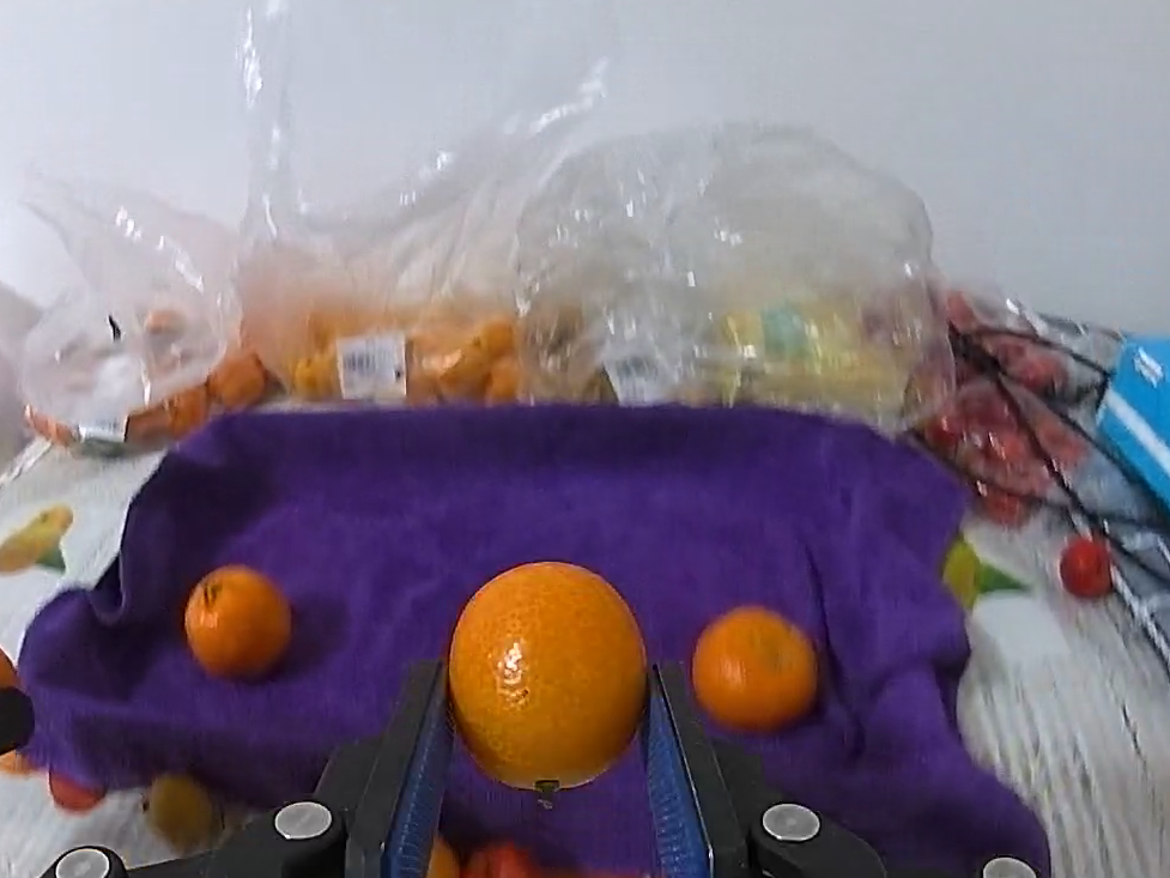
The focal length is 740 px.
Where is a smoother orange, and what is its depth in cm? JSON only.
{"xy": [549, 651], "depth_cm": 10.5}
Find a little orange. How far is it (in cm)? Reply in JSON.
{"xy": [236, 612], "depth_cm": 26.0}
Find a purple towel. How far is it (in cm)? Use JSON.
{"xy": [376, 515], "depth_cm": 35.6}
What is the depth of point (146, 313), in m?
0.355
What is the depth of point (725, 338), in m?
0.337
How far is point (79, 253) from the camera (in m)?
0.349
